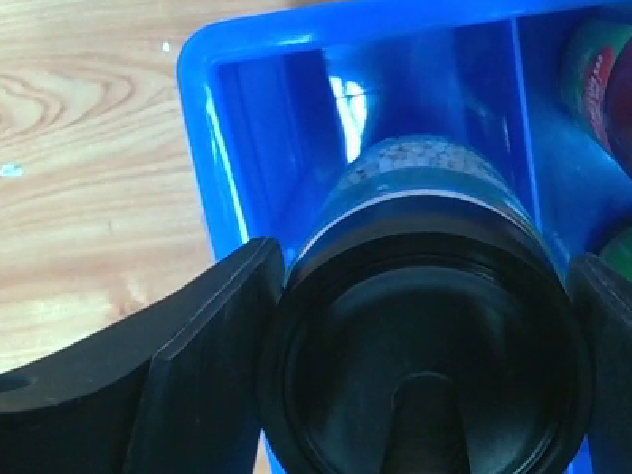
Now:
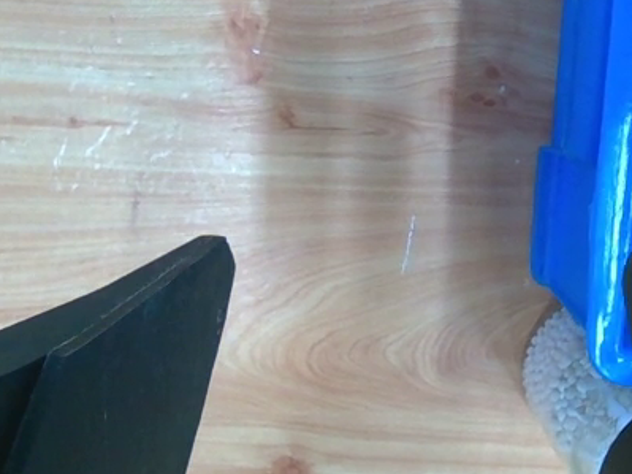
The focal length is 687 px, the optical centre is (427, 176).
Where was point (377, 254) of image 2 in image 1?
hidden
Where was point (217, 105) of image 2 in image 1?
hidden
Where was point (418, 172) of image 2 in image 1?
hidden
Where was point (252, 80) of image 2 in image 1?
hidden
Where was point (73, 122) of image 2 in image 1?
hidden
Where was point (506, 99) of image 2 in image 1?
hidden
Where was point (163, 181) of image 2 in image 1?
hidden
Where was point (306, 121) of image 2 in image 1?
hidden
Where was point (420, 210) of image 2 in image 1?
hidden
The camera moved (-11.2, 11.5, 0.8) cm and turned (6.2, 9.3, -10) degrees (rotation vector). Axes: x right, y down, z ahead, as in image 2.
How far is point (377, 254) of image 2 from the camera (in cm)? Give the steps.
Same point in image 1: hidden, so can't triangulate
Depth ~ 26.6 cm
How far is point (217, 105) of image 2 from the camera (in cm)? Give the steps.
Same point in image 1: hidden, so can't triangulate
Depth ~ 25.0 cm
